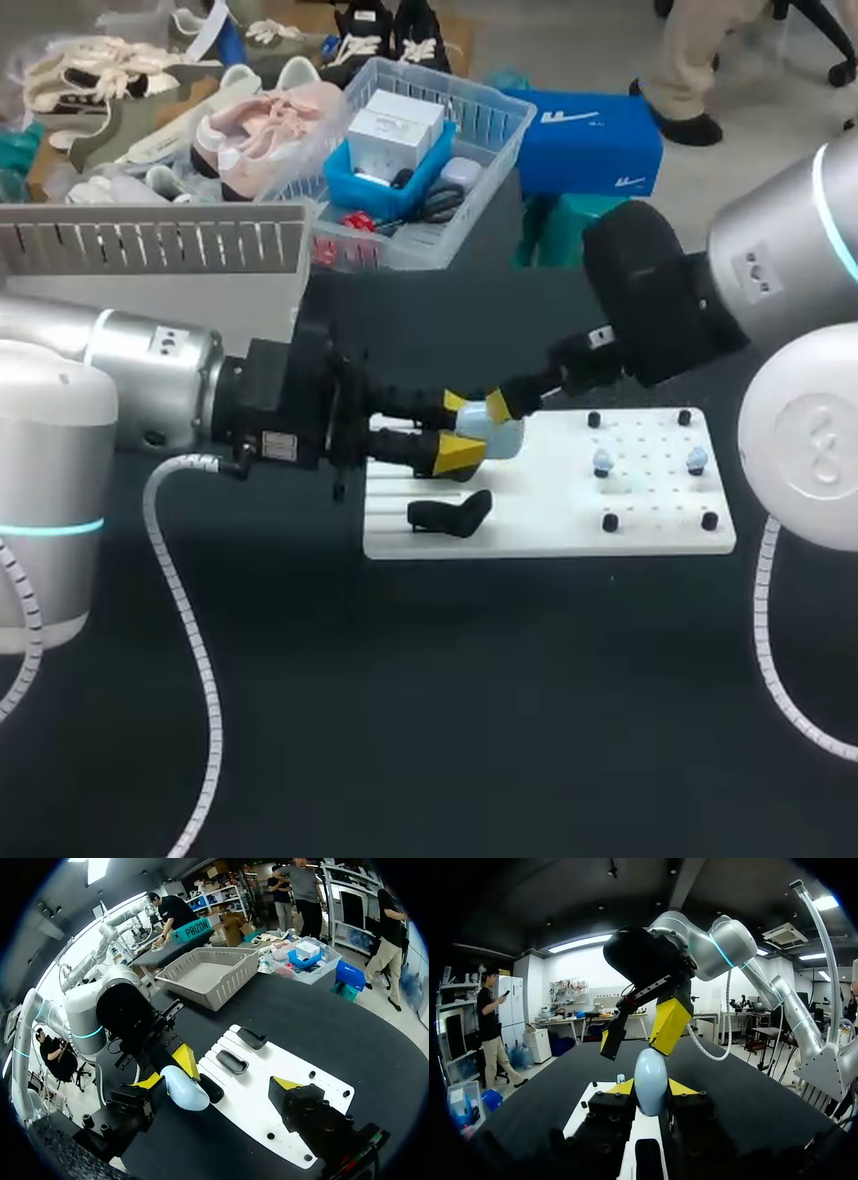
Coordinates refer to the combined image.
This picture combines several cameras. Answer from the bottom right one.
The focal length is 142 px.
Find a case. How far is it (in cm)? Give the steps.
Position in the image: (650, 1081)
Opposite edges: (634, 1082), (667, 1082)
Span in the image = 667 − 634 = 33 px
Actual span ≈ 2.3 cm
Distance from the camera = focal length × actual span ÷ span in the image = 142 × 2.3 ÷ 33 = 9.9 cm
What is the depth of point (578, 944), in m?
2.498
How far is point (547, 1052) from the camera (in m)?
2.209
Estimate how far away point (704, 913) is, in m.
2.339
